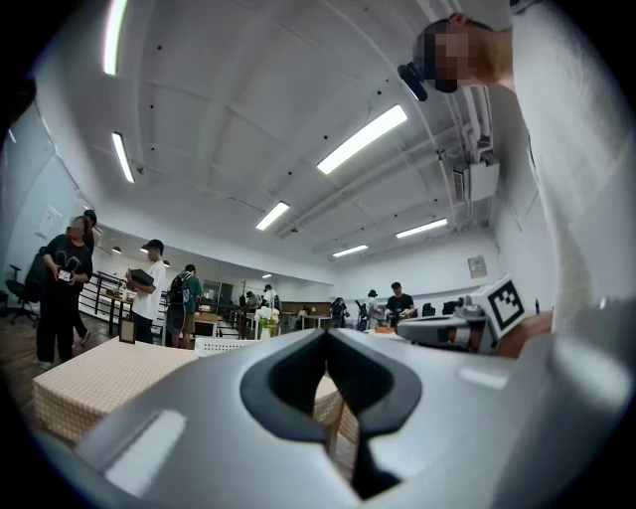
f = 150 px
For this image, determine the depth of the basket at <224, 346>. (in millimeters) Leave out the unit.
476
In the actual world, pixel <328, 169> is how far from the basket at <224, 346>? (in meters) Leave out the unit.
1.963
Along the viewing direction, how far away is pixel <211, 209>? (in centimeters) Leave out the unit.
345.6
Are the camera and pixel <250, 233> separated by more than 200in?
No.
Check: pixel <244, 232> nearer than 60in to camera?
No.
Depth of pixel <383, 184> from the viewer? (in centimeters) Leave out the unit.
269.2
